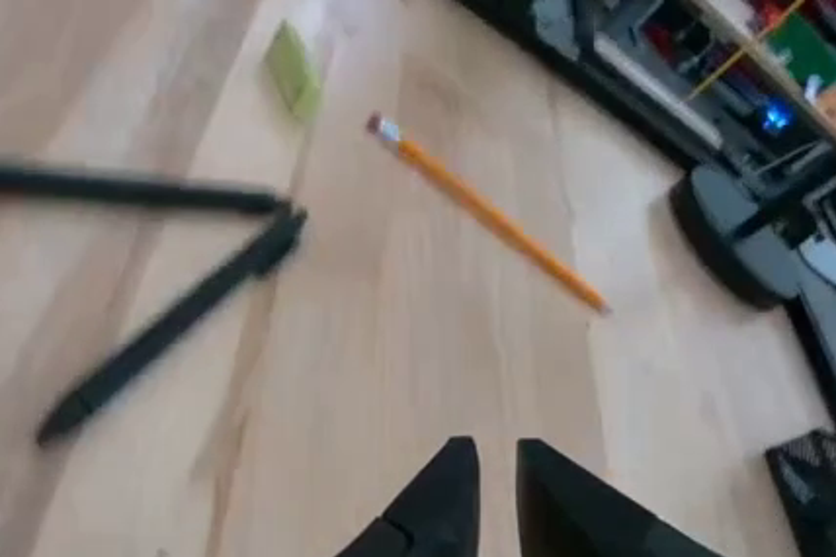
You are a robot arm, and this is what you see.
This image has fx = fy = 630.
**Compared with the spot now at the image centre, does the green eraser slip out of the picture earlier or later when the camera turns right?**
Earlier.

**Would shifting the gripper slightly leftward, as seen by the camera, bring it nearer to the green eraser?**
Yes.

